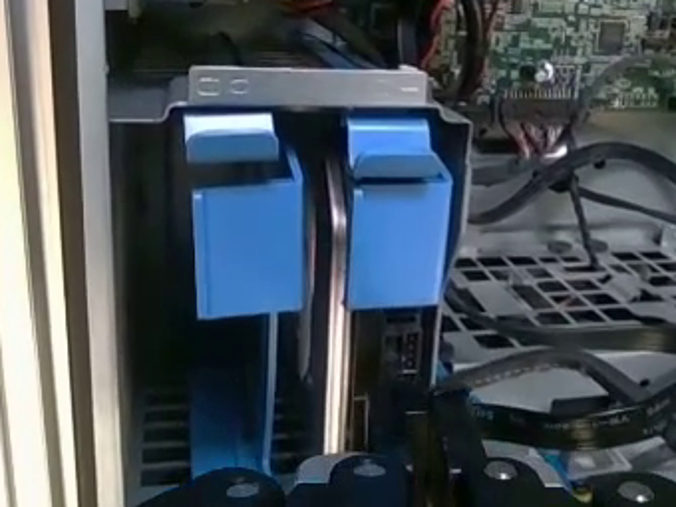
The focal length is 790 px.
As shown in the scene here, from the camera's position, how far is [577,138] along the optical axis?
31.5 centimetres

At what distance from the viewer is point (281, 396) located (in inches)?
8.16

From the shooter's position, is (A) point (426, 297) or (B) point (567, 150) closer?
(A) point (426, 297)

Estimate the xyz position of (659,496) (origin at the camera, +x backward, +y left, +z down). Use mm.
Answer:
(-98, -39, 30)

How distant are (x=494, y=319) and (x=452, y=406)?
12.9cm

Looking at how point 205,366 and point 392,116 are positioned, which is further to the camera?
point 205,366

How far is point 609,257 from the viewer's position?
12.74 inches

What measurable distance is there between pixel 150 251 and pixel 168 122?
0.521ft

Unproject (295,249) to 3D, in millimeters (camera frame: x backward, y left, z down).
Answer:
(-153, 8, -1)

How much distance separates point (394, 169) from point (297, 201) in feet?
0.06

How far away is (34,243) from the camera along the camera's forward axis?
0.981ft

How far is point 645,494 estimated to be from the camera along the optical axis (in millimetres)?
99

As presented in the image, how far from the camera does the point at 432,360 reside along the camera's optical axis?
0.570 ft

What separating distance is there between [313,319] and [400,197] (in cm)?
3.8

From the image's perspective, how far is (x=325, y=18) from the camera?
0.752 feet

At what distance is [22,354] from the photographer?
31.2 cm

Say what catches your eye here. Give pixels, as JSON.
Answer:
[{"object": "flat black disk wire", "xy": [593, 430]}]

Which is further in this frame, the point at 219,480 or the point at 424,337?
the point at 424,337
